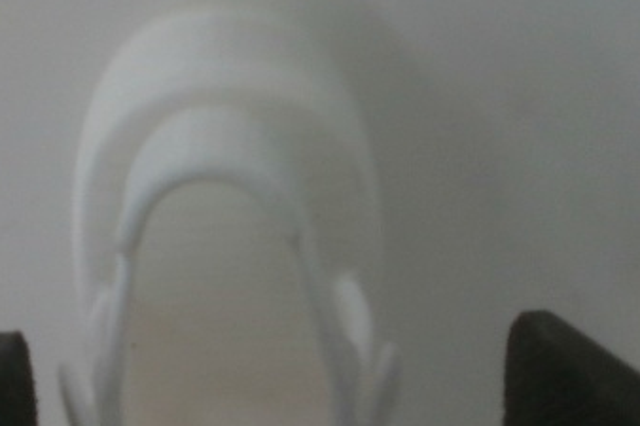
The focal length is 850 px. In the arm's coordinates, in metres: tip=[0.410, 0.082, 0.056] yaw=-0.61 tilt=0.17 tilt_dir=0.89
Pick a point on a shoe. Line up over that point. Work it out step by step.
Shoe: at (222, 283)
Where the gripper would land: (275, 271)
Offset right in the picture ≈ -0.010 m
Offset up in the picture ≈ -0.002 m
Picture right, in the arm's axes = (cos(yaw), sin(yaw)) = (cos(-0.61), sin(-0.61)) = (0.820, -0.573)
Picture up, in the arm's axes = (-sin(yaw), cos(yaw)) = (0.573, 0.820)
Move = offset right × picture right + offset up × picture up = -0.010 × (0.820, -0.573) + (-0.002) × (0.573, 0.820) = (-0.009, 0.004) m
Goal = tip + move = (0.410, 0.082) + (-0.009, 0.004) = (0.401, 0.086) m
Distance to move = √((-0.009)² + 0.004²) = 0.010 m
Lined up before moving (within 0.02 m)? 0.010 < 0.02, so yes
